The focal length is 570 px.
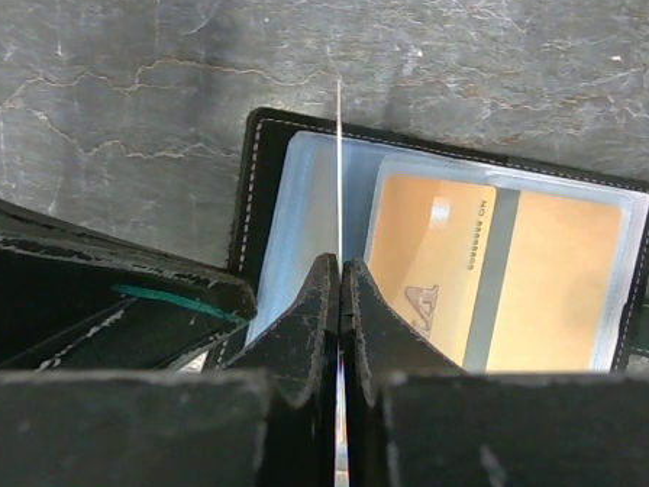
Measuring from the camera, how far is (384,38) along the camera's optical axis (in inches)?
7.98

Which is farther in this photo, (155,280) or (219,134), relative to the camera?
(219,134)

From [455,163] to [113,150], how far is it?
0.13 m

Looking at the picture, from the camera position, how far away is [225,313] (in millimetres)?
162

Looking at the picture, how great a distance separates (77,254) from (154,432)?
0.11 meters

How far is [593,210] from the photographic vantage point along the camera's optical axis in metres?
0.20

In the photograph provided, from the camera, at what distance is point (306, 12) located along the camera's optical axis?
205 mm

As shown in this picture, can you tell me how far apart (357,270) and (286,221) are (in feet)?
0.15

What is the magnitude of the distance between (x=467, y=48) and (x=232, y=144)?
9.4 centimetres

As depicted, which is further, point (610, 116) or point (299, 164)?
point (610, 116)

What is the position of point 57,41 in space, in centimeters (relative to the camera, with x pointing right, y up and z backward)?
(-10.4, 7.8, -21.8)

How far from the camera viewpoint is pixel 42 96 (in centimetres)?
22.2

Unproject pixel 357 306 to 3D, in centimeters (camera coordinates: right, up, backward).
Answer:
(0.6, -1.2, -10.9)

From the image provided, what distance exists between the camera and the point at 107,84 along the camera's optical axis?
0.22 metres

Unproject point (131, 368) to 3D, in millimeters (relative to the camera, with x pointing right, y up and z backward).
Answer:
(-49, -31, -147)

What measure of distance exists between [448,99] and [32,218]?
14.0cm

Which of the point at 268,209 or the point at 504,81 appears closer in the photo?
the point at 268,209

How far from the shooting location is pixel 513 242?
0.665 feet

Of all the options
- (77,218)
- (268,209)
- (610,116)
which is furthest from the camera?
(77,218)

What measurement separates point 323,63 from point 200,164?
0.06m

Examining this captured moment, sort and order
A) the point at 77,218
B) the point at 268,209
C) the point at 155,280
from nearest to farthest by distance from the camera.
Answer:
the point at 155,280 → the point at 268,209 → the point at 77,218

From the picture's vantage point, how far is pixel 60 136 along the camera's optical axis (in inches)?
8.80

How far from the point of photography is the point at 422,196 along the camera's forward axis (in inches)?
7.94
